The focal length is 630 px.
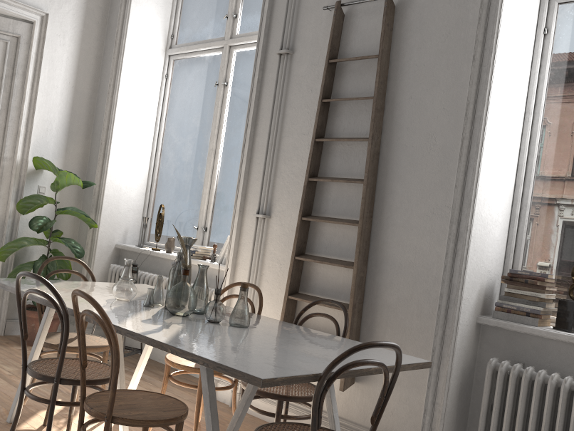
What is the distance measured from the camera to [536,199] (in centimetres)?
371

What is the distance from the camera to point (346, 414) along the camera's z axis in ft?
12.4

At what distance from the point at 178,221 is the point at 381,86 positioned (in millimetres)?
2726

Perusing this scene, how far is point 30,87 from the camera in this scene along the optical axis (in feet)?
18.5

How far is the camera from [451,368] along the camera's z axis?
3384mm

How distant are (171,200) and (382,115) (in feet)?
9.05

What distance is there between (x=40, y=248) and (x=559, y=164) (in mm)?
4454

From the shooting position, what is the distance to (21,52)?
5578mm

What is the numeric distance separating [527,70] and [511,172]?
1.98ft

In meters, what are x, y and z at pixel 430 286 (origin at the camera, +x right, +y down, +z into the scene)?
(0.80, 0.39, 3.53)

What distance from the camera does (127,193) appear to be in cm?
604

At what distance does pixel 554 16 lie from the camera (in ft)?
12.3

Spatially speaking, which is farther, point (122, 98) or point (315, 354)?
point (122, 98)

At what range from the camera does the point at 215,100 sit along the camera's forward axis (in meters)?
5.70

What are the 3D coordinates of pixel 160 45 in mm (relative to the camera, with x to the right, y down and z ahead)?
(-1240, -1660, 6190)

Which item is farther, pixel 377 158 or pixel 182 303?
pixel 377 158

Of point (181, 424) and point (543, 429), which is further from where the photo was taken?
point (543, 429)

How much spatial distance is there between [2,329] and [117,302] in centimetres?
291

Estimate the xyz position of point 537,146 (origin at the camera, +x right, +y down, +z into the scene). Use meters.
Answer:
(1.45, -0.40, 3.73)

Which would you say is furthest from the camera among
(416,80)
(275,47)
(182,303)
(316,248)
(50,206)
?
(50,206)

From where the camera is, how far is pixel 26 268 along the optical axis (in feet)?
18.0

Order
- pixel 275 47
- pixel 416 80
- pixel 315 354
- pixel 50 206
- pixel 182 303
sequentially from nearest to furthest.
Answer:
1. pixel 315 354
2. pixel 182 303
3. pixel 416 80
4. pixel 275 47
5. pixel 50 206

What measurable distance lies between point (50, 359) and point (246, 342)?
1206mm
